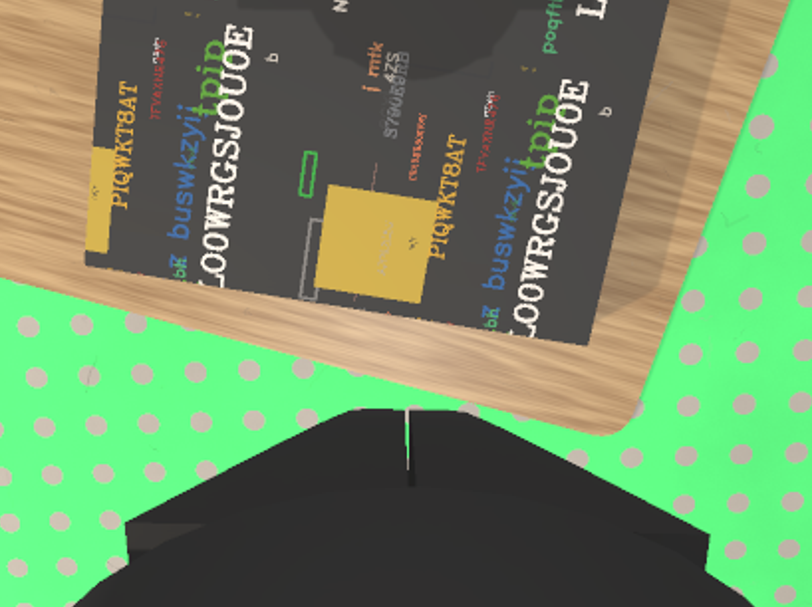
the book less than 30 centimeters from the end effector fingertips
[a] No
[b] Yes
b

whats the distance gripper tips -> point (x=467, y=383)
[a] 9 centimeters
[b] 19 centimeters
b

